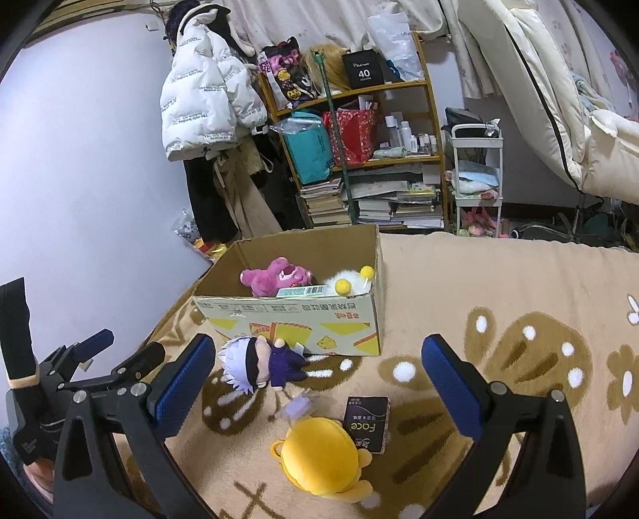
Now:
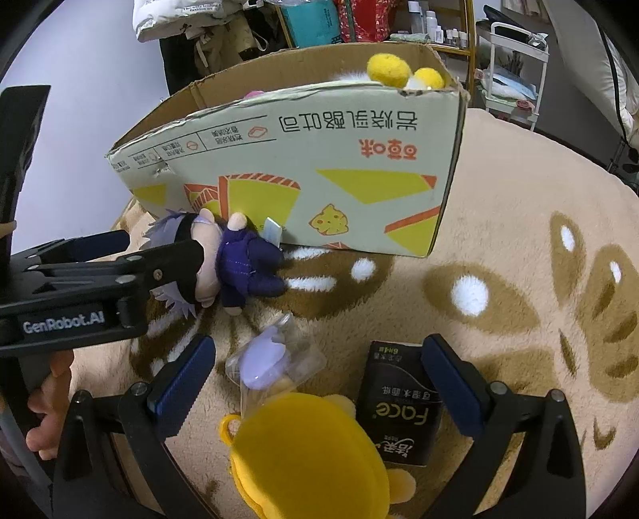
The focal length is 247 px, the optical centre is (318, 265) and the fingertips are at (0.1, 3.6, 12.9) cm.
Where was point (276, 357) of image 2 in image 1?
[304, 403]
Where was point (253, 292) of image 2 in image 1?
[289, 379]
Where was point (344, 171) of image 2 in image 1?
[330, 323]
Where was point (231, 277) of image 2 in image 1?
[277, 371]
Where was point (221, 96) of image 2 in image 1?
[259, 258]
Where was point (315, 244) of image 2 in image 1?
[320, 353]
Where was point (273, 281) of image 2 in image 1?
[299, 373]
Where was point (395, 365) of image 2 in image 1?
[359, 406]
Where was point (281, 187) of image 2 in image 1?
[302, 329]
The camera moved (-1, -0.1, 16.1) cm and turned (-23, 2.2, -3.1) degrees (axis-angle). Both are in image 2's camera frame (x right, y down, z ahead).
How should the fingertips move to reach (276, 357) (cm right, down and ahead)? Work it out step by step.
In image 1: (304, 403)
Lens distortion: too large to triangulate
Depth: about 10.8 cm
Right of the camera: about -1.9 cm
Down from the camera: about 4.3 cm
Offset = (right, down, depth) - fingertips = (-1.9, 4.3, 10.8) - (0.1, 3.6, 12.9) = (-2.0, 0.7, -2.1) cm
Is that point where the fingertips would close? maybe
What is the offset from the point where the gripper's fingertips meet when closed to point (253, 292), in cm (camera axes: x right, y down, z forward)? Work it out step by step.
In image 1: (289, 379)
Lens distortion: too large to triangulate
Depth: about 16.0 cm
Right of the camera: about -4.4 cm
Down from the camera: about 1.8 cm
Offset = (right, down, depth) - fingertips = (-4.4, 1.8, 16.0) - (0.1, 3.6, 12.9) = (-4.5, -1.8, 3.1) cm
Is that point where the fingertips would close? no
